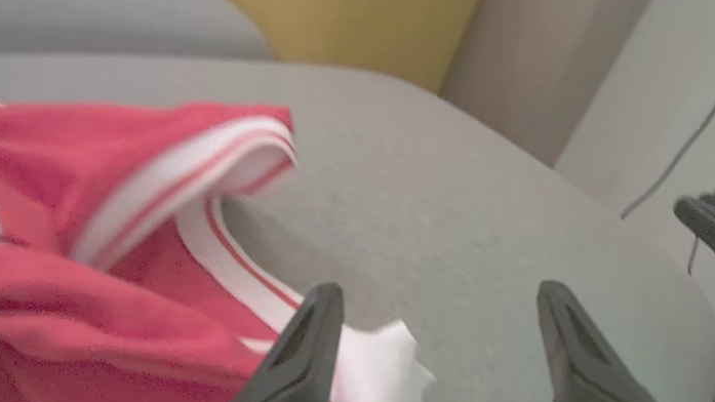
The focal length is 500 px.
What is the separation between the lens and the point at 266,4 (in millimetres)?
725

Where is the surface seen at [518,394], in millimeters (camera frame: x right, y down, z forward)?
(80, 97, 235)

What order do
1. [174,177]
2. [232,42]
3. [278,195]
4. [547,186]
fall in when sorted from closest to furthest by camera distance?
1. [174,177]
2. [278,195]
3. [547,186]
4. [232,42]

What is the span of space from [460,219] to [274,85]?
0.189 m

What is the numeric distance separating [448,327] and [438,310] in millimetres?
11

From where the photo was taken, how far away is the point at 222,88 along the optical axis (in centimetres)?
38.5

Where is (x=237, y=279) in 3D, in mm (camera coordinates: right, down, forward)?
(-46, 31, 205)

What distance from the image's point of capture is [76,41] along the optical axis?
541 millimetres

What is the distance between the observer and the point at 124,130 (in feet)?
0.662

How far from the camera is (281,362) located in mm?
86

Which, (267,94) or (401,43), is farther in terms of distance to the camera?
(401,43)

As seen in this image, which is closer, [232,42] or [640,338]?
[640,338]

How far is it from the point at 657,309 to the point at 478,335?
0.214 m

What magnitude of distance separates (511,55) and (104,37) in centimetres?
58.5

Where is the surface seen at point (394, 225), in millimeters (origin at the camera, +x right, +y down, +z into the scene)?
(23, 15, 308)

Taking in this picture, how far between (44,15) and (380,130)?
33.6 cm

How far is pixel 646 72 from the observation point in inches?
36.58

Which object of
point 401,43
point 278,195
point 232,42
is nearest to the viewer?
point 278,195

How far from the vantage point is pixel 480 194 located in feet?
1.302

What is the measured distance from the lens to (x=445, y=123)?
20.29 inches

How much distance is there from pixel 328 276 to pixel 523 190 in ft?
0.857

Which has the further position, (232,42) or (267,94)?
(232,42)

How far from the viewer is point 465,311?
0.875 feet
